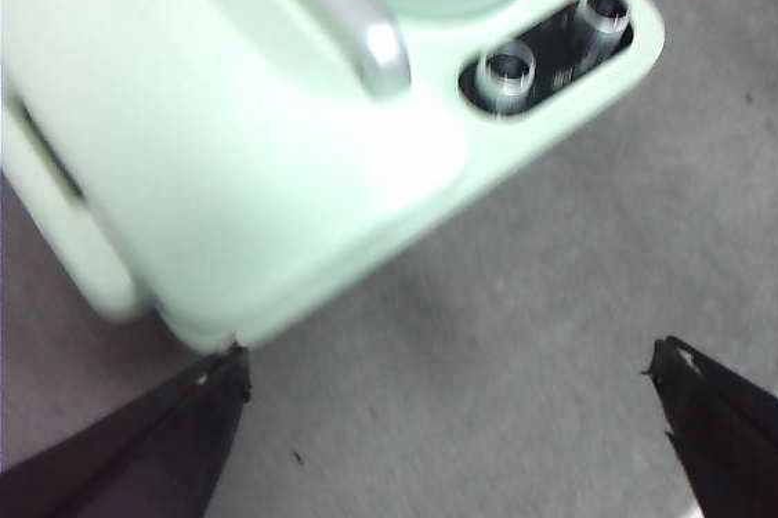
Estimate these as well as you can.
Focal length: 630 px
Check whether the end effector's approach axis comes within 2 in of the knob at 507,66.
yep

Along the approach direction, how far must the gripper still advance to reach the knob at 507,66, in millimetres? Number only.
260

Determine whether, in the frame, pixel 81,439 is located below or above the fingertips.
below

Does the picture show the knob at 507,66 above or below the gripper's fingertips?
above

